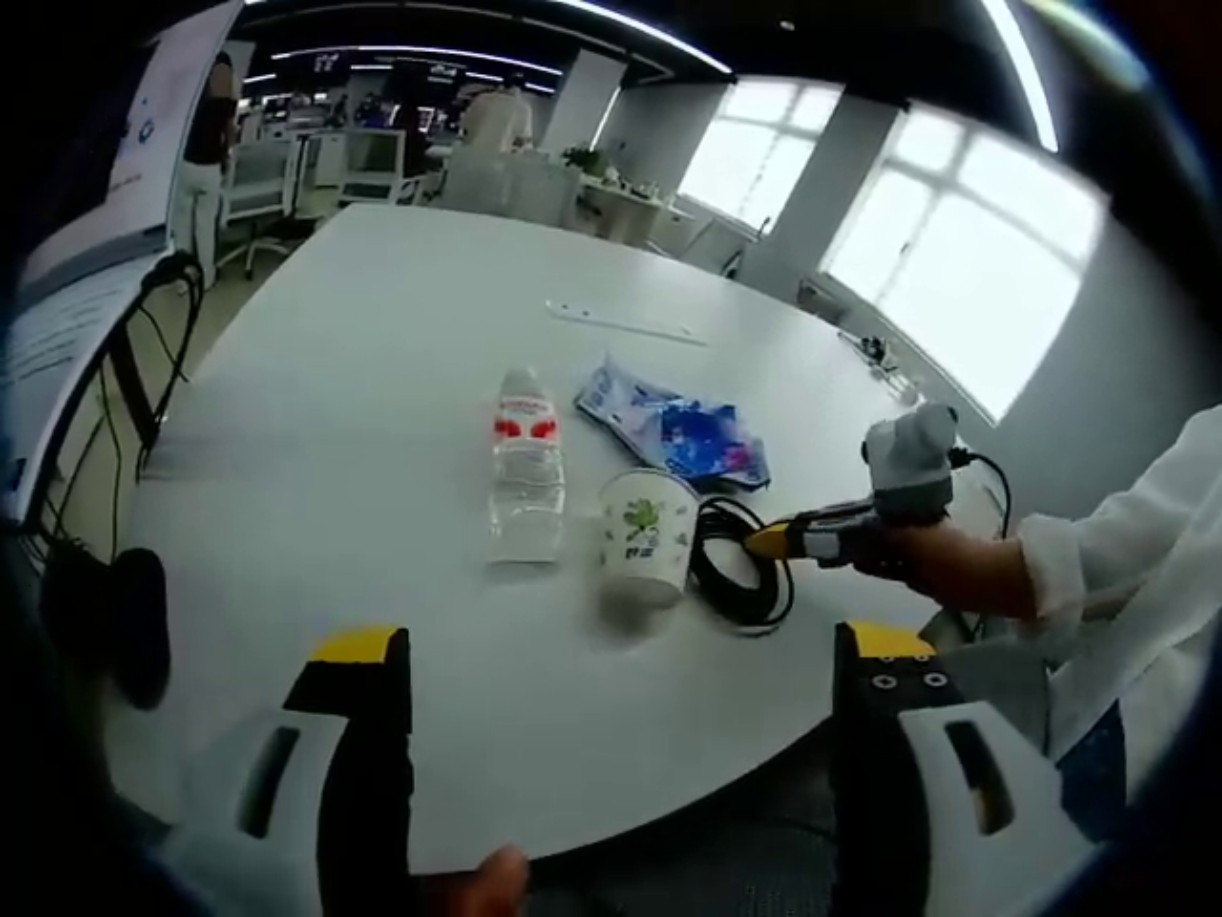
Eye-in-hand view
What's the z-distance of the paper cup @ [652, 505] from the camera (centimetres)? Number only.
26.0
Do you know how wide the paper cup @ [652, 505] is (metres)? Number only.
0.056
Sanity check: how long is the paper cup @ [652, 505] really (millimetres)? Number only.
91
